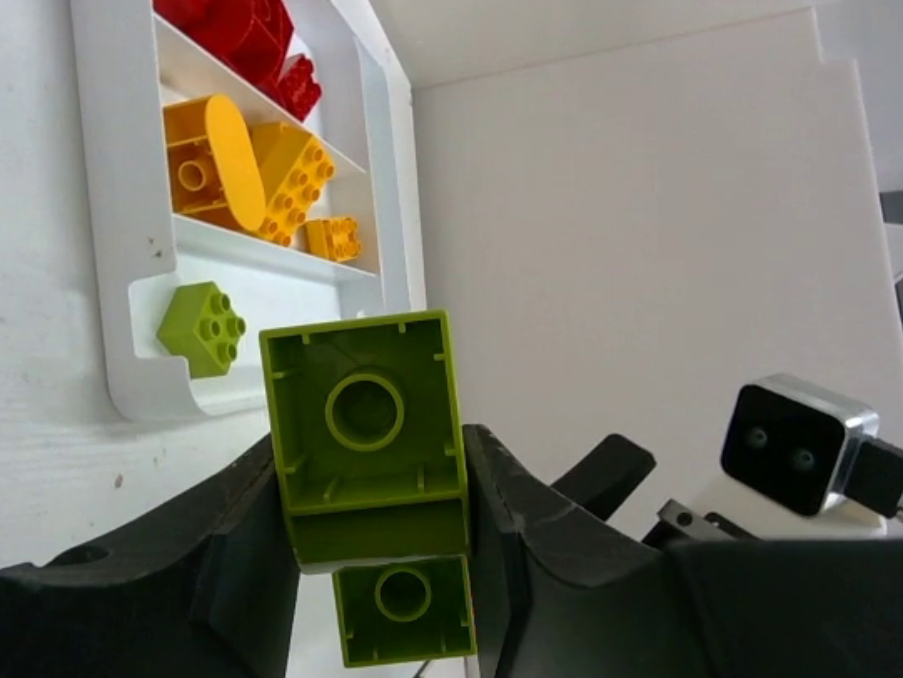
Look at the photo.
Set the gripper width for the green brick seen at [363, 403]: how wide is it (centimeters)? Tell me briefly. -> The width across the green brick seen at [363, 403] works out to 3.4 cm.
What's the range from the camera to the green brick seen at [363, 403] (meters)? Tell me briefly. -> The camera is separated from the green brick seen at [363, 403] by 0.127 m.
